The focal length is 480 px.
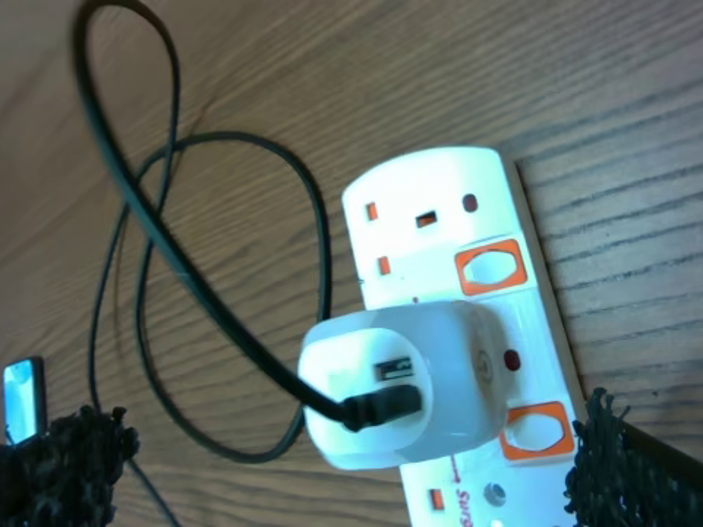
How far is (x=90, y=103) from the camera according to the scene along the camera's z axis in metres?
0.111

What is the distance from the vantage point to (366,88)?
0.739 feet

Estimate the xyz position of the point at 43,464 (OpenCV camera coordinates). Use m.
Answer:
(-0.046, 0.030, 0.071)

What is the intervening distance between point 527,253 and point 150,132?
28.7cm

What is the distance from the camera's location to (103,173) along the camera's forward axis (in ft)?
1.248

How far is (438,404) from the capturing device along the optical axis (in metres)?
0.134

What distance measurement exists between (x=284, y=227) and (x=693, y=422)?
192 millimetres

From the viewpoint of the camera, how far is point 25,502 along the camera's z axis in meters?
0.068

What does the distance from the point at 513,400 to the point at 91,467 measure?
12.2cm

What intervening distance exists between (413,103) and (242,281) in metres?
0.138

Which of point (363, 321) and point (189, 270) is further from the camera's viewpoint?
point (363, 321)

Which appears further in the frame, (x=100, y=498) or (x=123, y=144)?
(x=123, y=144)

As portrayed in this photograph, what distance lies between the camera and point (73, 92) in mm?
419

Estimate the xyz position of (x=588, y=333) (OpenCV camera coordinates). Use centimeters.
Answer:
(8.2, 2.4, 16.4)

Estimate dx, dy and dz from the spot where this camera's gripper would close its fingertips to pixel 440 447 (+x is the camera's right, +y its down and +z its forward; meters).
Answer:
(0.025, 0.018, 0.041)

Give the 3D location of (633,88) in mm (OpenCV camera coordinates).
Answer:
(95, -59, 158)

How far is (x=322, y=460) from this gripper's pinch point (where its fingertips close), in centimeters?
15.4

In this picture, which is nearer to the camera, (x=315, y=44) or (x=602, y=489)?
(x=602, y=489)

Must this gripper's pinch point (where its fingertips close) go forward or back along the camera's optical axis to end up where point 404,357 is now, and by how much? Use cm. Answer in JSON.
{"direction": "forward", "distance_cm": 4.5}

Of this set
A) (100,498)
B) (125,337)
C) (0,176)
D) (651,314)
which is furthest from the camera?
(0,176)

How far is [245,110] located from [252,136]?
20 mm

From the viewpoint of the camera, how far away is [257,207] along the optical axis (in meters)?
0.269

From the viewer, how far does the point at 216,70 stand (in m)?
0.296

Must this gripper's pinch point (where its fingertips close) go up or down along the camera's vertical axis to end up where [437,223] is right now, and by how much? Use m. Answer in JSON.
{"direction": "up", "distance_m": 0.049}

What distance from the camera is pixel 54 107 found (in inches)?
17.48

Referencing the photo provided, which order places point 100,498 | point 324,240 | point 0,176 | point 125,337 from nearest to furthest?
1. point 100,498
2. point 324,240
3. point 125,337
4. point 0,176

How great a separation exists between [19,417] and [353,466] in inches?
16.87
